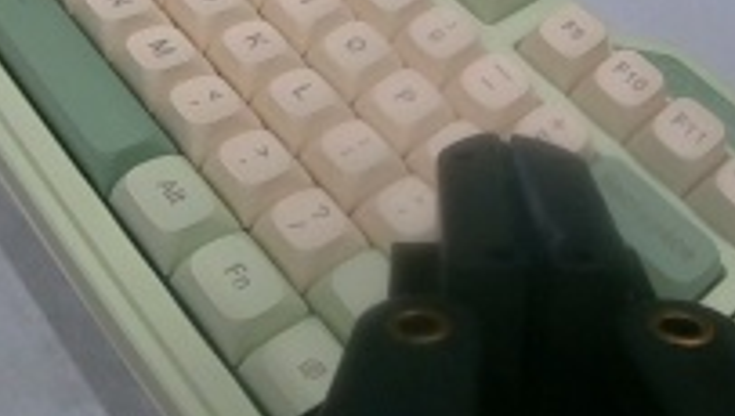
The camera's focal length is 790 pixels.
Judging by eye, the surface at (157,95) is 178 mm from the camera.
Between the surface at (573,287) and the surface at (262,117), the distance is 117 mm.
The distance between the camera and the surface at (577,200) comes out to 88 mm.
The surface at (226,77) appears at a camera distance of 188 mm.
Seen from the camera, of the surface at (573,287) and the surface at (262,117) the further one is the surface at (262,117).
